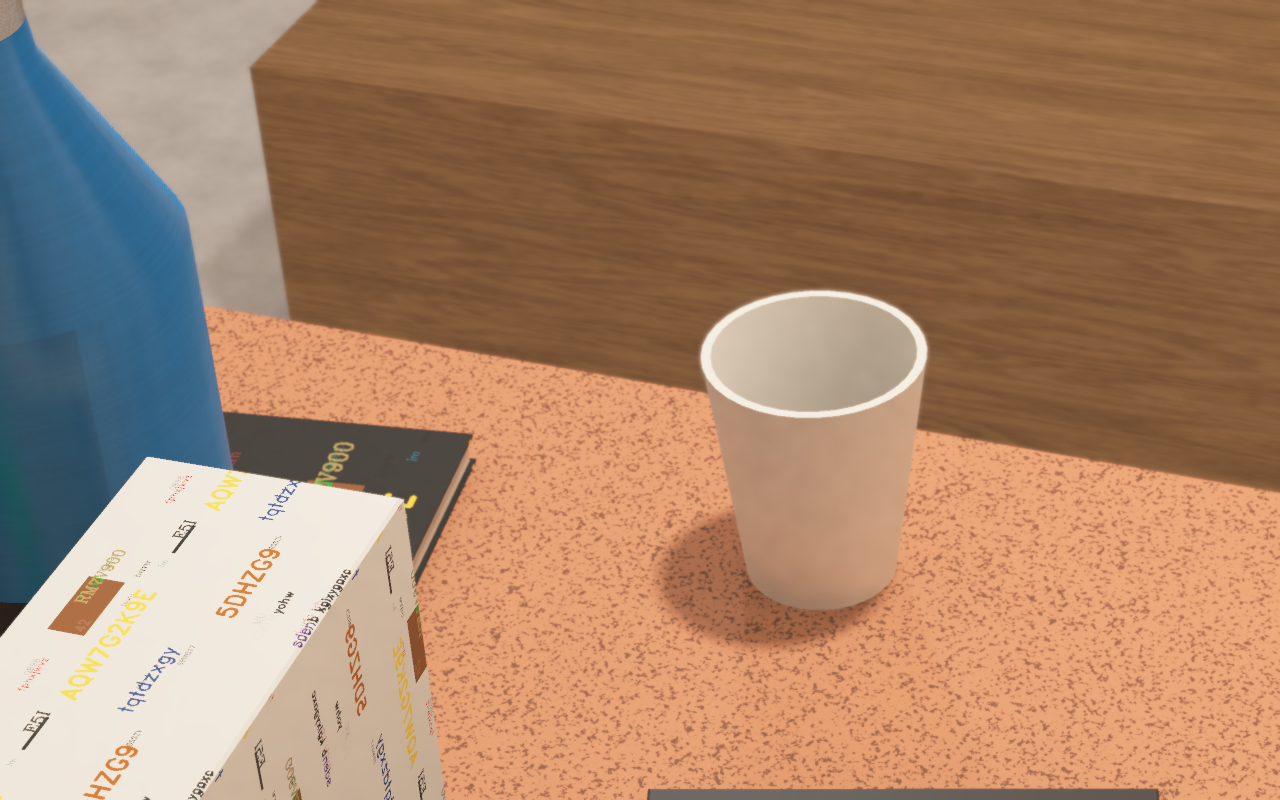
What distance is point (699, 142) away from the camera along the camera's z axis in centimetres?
207.8

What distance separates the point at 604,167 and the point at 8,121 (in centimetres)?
144.6

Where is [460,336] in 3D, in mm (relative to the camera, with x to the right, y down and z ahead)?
(-139, -49, 2267)

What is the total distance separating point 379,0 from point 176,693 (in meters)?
1.695

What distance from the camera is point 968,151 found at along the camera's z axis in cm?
201.7

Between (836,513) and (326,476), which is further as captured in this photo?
(326,476)

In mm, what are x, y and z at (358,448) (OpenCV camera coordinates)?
(-99, 17, 1027)

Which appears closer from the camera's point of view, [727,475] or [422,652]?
[422,652]

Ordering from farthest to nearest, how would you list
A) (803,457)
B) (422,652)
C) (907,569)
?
(907,569) > (803,457) > (422,652)

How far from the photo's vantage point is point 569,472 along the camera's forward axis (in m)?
1.027

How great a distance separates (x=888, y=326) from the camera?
0.946 m

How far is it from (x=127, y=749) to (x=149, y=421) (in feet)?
0.453

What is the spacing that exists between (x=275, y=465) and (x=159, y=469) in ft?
1.122

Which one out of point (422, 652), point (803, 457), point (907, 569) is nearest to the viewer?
point (422, 652)

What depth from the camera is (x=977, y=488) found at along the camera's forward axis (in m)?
1.004

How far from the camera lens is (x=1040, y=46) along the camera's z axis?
2134 millimetres

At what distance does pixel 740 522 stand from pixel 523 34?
1295mm

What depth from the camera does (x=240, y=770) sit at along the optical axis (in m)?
0.603

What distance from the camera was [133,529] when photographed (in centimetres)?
66.2

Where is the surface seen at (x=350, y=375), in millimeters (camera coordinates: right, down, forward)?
(-108, -9, 1087)

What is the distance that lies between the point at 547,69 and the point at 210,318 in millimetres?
1055

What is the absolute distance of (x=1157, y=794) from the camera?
842 millimetres
